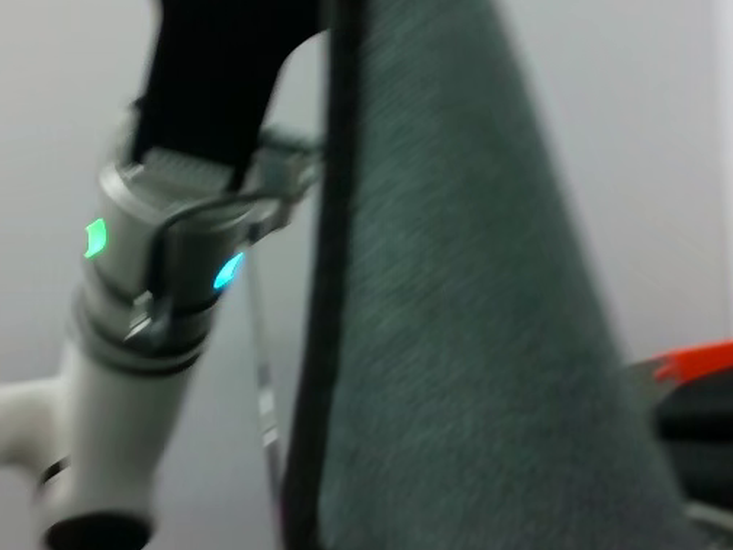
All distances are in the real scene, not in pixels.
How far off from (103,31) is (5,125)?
0.308 ft

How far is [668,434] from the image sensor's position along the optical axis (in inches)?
18.10

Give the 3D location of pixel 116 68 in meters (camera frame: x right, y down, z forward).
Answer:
(-0.174, -0.144, 0.618)

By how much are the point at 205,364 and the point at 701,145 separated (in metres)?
0.427

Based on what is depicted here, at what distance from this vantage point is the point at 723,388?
47.7cm

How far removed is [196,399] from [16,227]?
0.174 meters

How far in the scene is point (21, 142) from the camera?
2.003 ft

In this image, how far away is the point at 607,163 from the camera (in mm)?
696

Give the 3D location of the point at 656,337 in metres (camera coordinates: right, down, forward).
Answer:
(0.235, 0.051, 0.718)

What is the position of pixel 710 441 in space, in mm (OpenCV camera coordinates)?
(168, 82, 433)

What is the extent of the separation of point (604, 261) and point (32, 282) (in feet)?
1.415

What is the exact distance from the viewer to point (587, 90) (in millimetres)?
688

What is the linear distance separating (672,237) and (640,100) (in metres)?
0.112

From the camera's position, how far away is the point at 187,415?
0.642 meters

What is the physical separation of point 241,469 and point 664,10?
0.479 m

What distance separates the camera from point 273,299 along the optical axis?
0.649 meters

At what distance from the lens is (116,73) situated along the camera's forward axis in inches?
24.33

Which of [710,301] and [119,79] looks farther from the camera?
[710,301]

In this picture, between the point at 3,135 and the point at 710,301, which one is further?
the point at 710,301

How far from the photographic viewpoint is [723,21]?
704 mm
